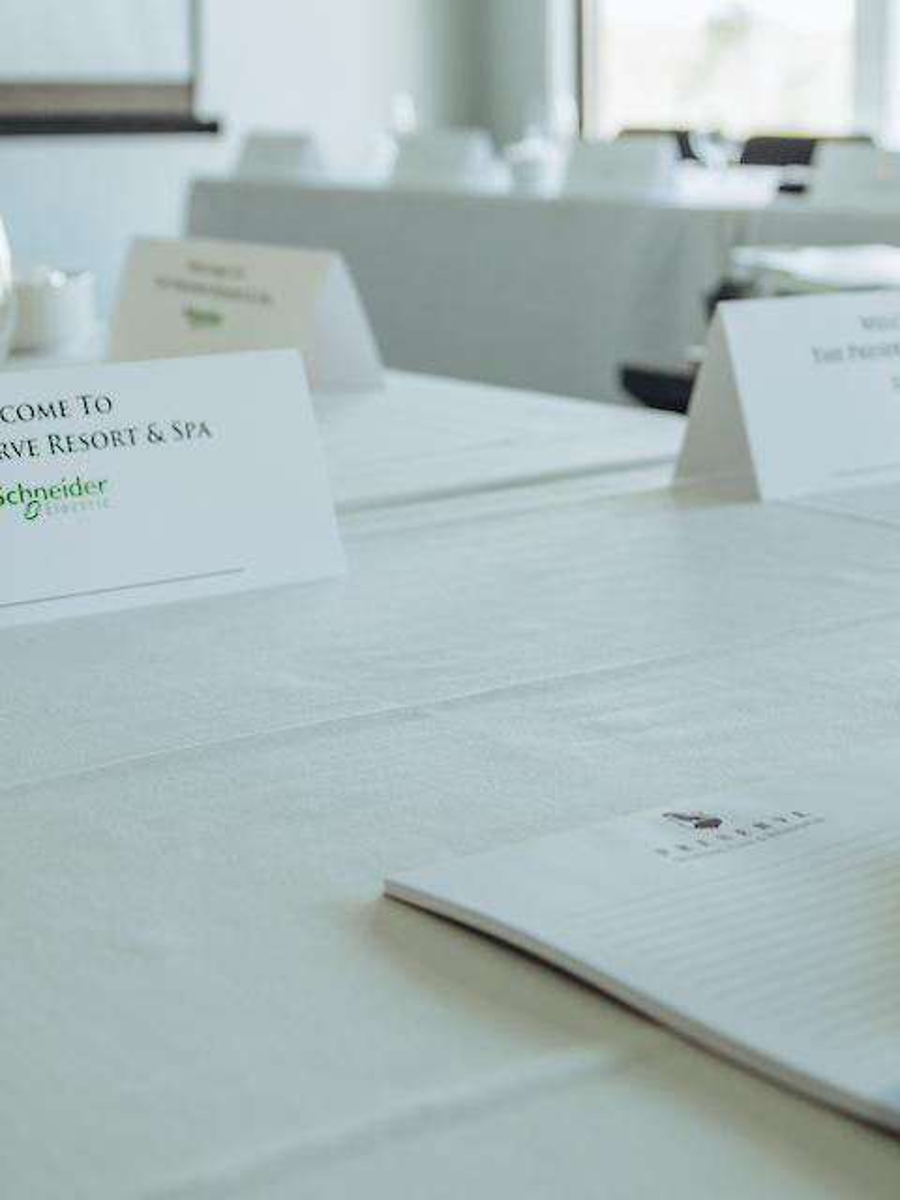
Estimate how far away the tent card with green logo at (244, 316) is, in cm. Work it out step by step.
Opposite edges: (111, 323), (380, 360)
True size: about 18.3 cm
Size in the image = sqrt((380 - 111)^2 + (360 - 323)^2) = 272 px
Focal length: about 2780 px
Distance from the camera = focal length * true size / size in the image = 2780 * 18.3 / 272 = 187.0 cm
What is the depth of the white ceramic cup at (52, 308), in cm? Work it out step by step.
Opposite edges: (42, 265), (42, 350)
True size: about 6.2 cm
Size in the image = 350 - 265 = 85 px
Distance from the camera = focal length * true size / size in the image = 2780 * 6.2 / 85 = 202.8 cm
